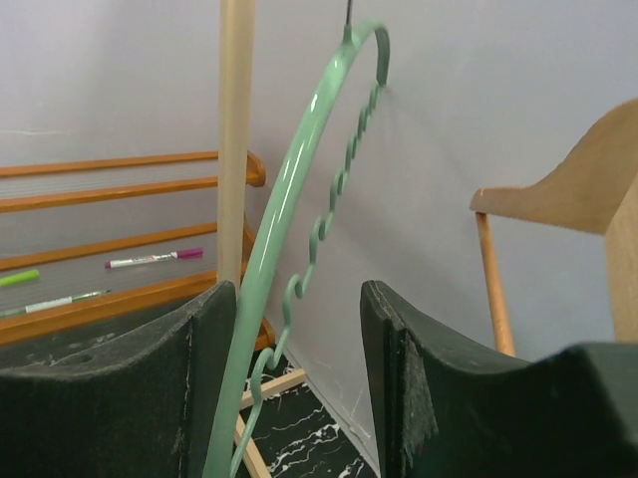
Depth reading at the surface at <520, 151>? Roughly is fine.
33 centimetres
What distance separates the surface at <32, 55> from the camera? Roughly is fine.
47 centimetres
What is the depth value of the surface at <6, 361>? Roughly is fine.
58 centimetres
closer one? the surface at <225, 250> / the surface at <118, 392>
the surface at <118, 392>
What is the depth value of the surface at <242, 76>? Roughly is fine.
31 centimetres
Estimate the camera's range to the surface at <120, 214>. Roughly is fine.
63 centimetres
